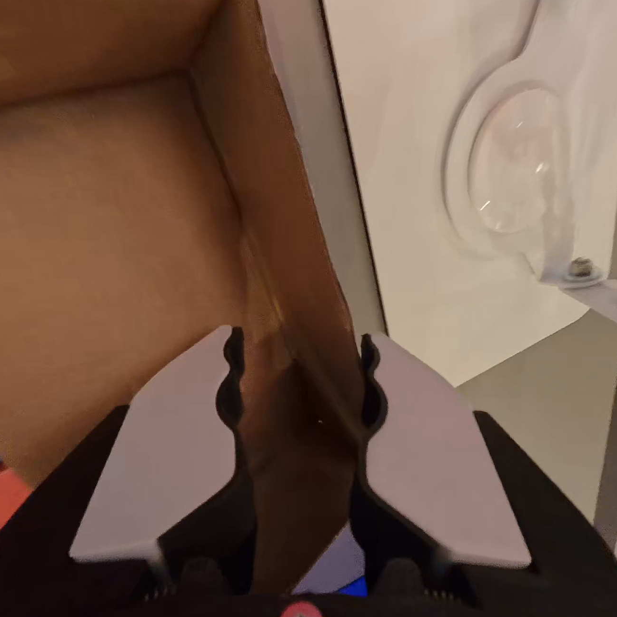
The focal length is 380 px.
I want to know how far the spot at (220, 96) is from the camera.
I'd say 128 mm.

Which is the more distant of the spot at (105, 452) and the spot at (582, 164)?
The spot at (582, 164), by depth.

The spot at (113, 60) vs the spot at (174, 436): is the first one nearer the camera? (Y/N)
N

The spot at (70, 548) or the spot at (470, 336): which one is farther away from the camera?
The spot at (470, 336) sits farther back.

